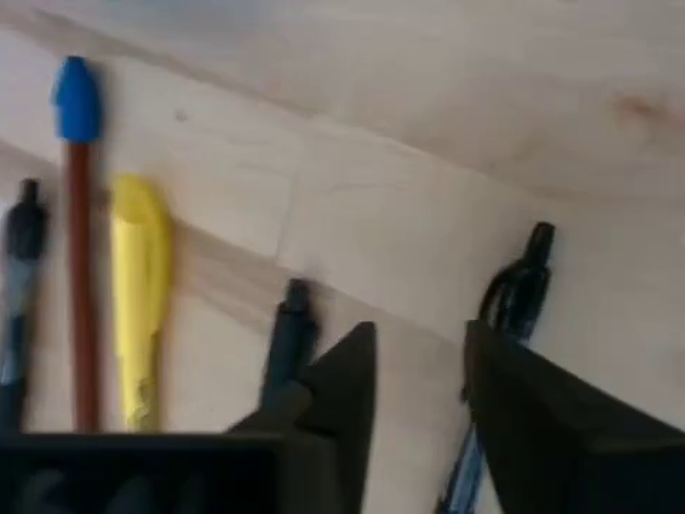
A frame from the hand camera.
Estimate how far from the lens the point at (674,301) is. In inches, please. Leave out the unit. 4.0
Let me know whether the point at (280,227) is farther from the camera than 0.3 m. no
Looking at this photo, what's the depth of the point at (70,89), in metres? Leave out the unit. 0.143
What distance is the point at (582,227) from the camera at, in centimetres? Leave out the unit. 10.5
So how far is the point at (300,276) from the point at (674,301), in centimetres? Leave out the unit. 9.6
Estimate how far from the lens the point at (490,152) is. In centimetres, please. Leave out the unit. 10.8
